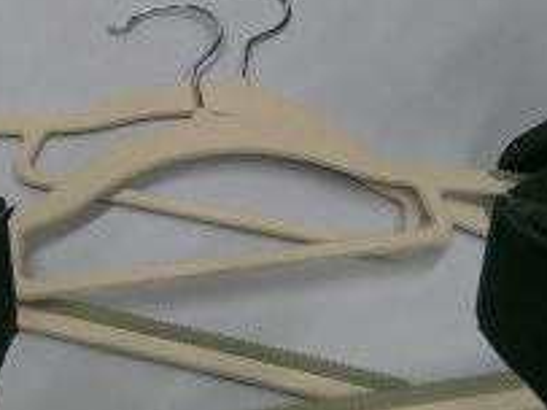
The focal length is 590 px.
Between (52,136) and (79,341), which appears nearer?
(79,341)

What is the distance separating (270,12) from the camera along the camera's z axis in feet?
0.949

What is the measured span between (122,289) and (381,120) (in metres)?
0.131

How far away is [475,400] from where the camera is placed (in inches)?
7.43

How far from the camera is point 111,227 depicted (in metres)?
0.206

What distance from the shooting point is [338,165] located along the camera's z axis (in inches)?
9.23

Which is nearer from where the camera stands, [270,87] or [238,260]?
[238,260]

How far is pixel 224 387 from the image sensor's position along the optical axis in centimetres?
17.9

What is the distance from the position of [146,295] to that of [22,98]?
0.354 ft

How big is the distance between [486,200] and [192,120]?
0.119 meters

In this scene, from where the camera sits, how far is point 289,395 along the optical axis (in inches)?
7.13

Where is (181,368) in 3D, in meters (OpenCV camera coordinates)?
(-0.029, 0.050, 0.180)

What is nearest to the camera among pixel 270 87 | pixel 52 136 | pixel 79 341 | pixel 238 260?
pixel 79 341

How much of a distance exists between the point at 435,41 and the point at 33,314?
22.0 cm

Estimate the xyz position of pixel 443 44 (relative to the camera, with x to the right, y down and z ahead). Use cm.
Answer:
(7.9, -7.6, 29.0)

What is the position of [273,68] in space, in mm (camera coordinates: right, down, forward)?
(-1, -62, 266)

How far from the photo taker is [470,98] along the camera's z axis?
0.885 ft

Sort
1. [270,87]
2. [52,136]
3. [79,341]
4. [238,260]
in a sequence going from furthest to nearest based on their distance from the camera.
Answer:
[270,87] > [52,136] > [238,260] > [79,341]

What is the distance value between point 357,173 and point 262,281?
0.060 meters

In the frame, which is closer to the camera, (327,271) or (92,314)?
(92,314)

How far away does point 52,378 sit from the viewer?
17.2 centimetres

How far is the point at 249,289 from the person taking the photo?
0.200 metres

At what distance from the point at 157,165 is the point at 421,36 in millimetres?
149
